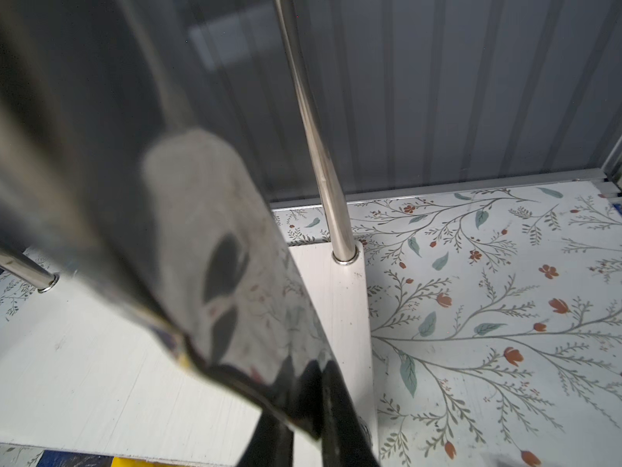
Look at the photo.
Report the depth value at pixel [557, 249].
(a) 30.9 cm
(b) 14.7 cm
a
What's nearer the camera in this picture, pixel [32, 422] or pixel [481, 72]?
(a) pixel [481, 72]
(b) pixel [32, 422]
b
Distance between pixel [557, 249] and pixel [481, 72] please
(a) 21.9 cm
(b) 12.2 cm
a
So how far away from us is pixel [359, 150] in this picture?
(a) 42.2 cm
(b) 27.8 cm
(c) 97.1 cm
(d) 64.0 cm
a
Distance of pixel [553, 325] from the lens?
(a) 42.9 cm
(b) 114.5 cm
(c) 70.1 cm
(d) 26.2 cm
d
I'd like the distance from the camera to pixel [166, 452].
(a) 21.2 cm
(b) 12.6 cm
a
